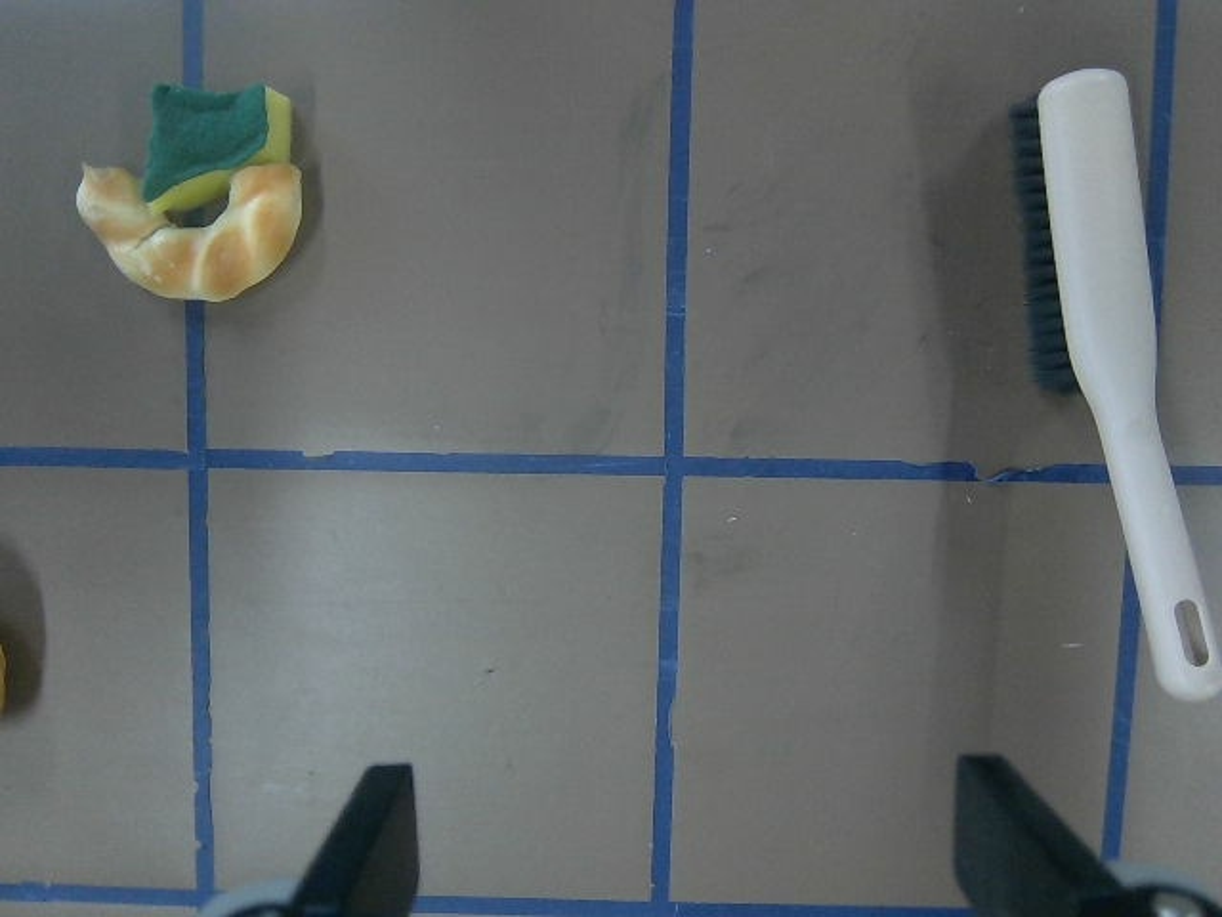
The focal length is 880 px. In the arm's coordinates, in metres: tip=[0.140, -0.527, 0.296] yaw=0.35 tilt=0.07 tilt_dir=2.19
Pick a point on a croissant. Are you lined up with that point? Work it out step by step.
Croissant: at (201, 237)
Going straight down, the gripper lands at: (651, 555)
Gap right in the image ≈ -0.211 m
Gap up in the image ≈ 0.159 m
Image right, in the arm's axes = (cos(yaw), sin(yaw)) = (cos(0.35), sin(0.35)) = (0.939, 0.343)
Image up, in the arm's axes = (-sin(yaw), cos(yaw)) = (-0.343, 0.939)
Move = gap right × image right + gap up × image up = -0.211 × (0.939, 0.343) + 0.159 × (-0.343, 0.939) = (-0.253, 0.077) m
Goal = tip + move = (0.140, -0.527) + (-0.253, 0.077) = (-0.113, -0.450) m
Length of the move = √((-0.253)² + 0.077²) = 0.264 m
Lined up (within 0.02 m)? 0.264 ≥ 0.02, so no
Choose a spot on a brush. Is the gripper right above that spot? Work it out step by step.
Brush: at (1117, 365)
Going straight down, the gripper lands at: (651, 555)
Gap right in the image ≈ 0.208 m
Gap up in the image ≈ 0.090 m
Image right, in the arm's axes = (cos(yaw), sin(yaw)) = (cos(0.35), sin(0.35)) = (0.939, 0.343)
Image up, in the arm's axes = (-sin(yaw), cos(yaw)) = (-0.343, 0.939)
Move = gap right × image right + gap up × image up = 0.208 × (0.939, 0.343) + 0.090 × (-0.343, 0.939) = (0.164, 0.156) m
Goal = tip + move = (0.140, -0.527) + (0.164, 0.156) = (0.304, -0.371) m
Length of the move = √(0.164² + 0.156²) = 0.226 m
Lined up (within 0.02 m)? 0.226 ≥ 0.02, so no
